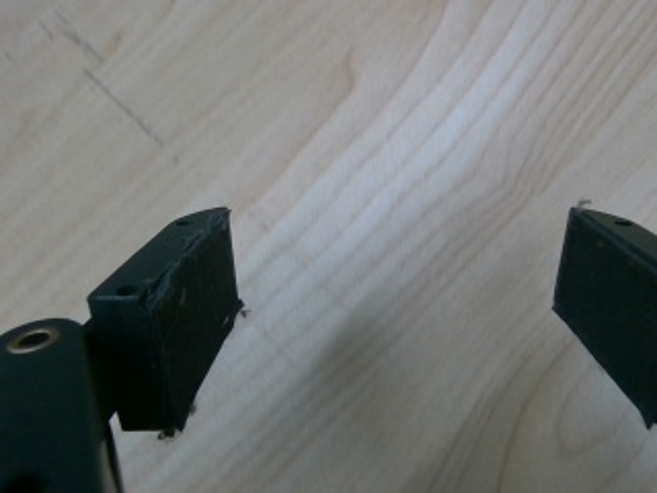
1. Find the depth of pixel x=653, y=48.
around 133 millimetres
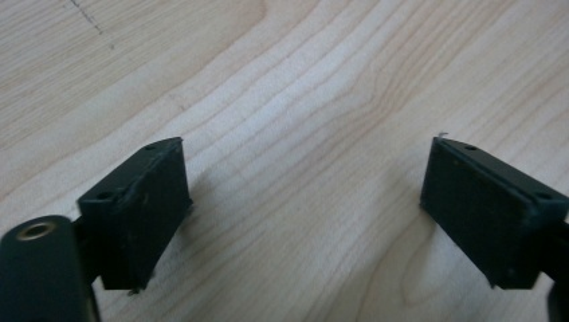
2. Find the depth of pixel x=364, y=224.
around 100 millimetres
